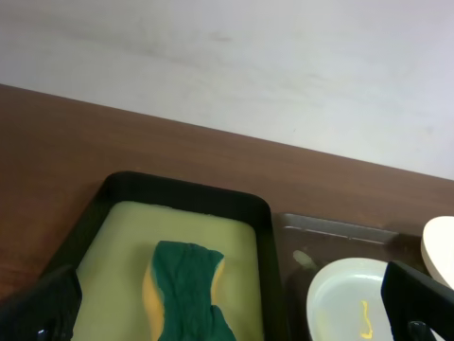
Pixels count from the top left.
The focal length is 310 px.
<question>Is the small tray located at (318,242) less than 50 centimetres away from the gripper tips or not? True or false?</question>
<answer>true</answer>
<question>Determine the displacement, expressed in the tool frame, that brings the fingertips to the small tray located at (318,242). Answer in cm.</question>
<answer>10.8 centimetres right, 18.0 centimetres down, 24.0 centimetres forward.</answer>
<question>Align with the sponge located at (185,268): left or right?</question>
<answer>left</answer>
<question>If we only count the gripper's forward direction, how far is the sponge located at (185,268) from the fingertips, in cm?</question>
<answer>Approximately 13.3 centimetres.</answer>
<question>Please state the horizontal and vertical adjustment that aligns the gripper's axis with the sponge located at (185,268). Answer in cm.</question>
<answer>4.1 centimetres left, 12.2 centimetres down.</answer>
